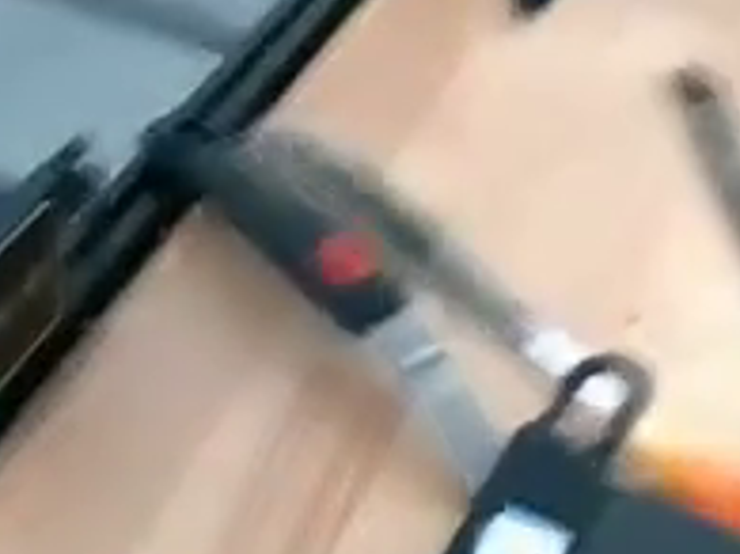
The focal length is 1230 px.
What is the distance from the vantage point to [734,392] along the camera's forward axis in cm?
39.4

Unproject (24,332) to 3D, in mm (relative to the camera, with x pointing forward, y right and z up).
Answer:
(329, -95, -15)

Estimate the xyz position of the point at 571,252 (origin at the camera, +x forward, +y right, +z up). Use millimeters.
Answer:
(429, 65, 7)

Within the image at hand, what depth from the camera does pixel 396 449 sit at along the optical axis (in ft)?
1.16

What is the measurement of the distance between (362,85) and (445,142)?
0.04m

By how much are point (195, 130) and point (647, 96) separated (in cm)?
18.7

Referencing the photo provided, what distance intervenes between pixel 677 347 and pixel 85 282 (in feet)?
0.61

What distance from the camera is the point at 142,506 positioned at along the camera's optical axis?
322mm

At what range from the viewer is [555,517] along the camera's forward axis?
8.23 inches

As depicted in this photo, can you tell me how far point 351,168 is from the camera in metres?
0.44

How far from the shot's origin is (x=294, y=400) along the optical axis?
0.36m

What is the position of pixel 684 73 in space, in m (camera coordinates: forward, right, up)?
(0.518, 0.121, 0.078)

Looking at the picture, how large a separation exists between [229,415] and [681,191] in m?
0.20

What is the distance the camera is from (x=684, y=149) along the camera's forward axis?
0.48 metres

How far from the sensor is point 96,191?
15.74 inches

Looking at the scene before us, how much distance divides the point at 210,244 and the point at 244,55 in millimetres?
101

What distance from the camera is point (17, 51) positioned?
6.014ft

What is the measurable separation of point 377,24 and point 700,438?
0.728ft
